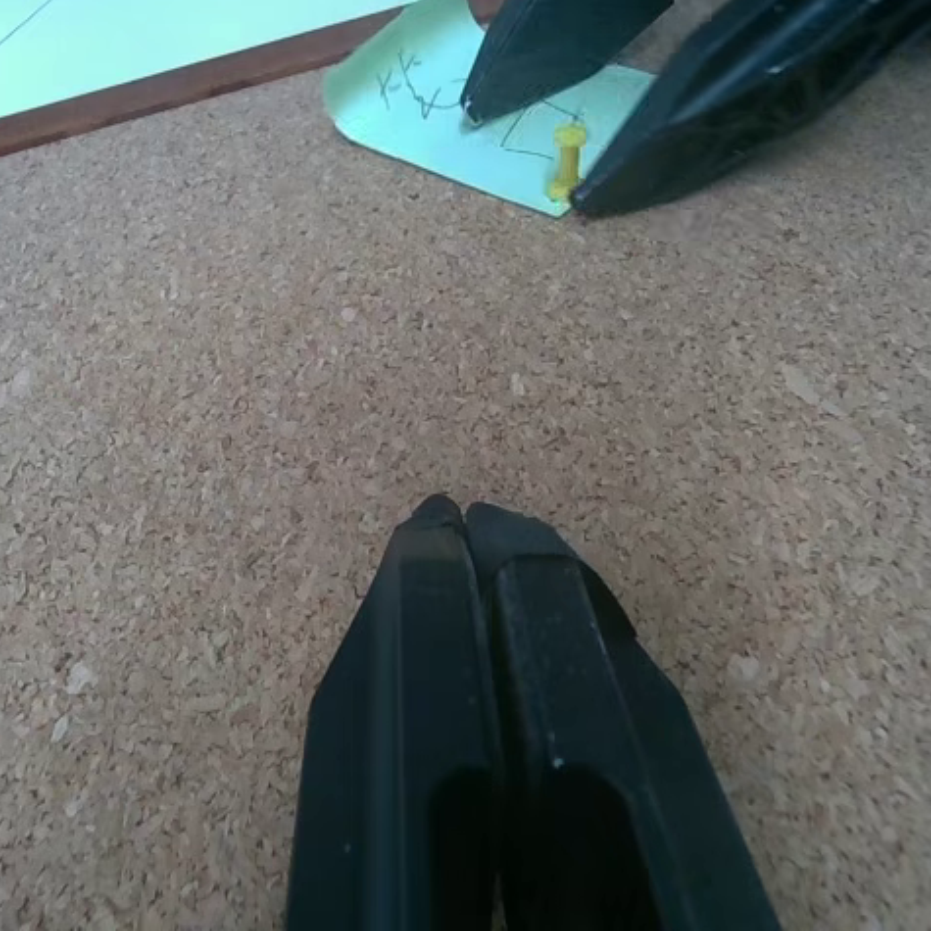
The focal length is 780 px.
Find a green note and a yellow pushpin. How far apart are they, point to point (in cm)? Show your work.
Green note: pixel (391, 97), depth: about 18.2 cm
Yellow pushpin: pixel (569, 136), depth: about 14.2 cm
Gap in the image plane: about 4.3 cm
Depth gap = 18.2 - 14.2 = 4.0 cm
Distance = sqrt(gap in the image plane^2 + depth gap^2) = sqrt(4.3^2 + 4.0^2) = 5.9 cm
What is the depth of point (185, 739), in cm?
9.8
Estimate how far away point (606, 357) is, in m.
0.123
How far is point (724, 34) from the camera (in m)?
0.133
